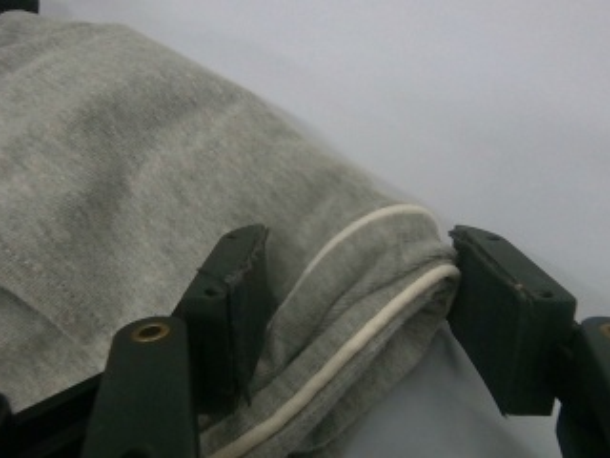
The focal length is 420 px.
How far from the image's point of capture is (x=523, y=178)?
0.134m

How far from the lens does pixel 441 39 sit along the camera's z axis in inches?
6.61

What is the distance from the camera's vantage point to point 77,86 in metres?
0.158

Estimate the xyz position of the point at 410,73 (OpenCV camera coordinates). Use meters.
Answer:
(0.042, -0.062, 0.163)

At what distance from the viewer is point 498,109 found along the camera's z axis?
0.486ft

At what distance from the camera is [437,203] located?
0.449 ft

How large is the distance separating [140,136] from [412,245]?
0.107m

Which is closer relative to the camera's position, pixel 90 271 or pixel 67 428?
pixel 67 428

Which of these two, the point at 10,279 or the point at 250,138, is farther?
the point at 250,138

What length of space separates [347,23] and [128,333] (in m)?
0.162

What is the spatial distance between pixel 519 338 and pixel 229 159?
10.0 centimetres

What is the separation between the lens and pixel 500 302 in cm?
7.5

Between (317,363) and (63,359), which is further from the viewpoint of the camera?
(63,359)

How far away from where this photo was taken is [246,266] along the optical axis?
0.274 feet

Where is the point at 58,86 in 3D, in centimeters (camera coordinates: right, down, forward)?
(-9.5, -5.5, 16.1)

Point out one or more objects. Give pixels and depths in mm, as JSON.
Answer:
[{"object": "drawstring", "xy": [365, 334], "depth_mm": 83}, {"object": "cloth", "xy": [107, 191], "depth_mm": 139}]

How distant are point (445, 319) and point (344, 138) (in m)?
0.080

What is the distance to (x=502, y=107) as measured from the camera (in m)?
0.148
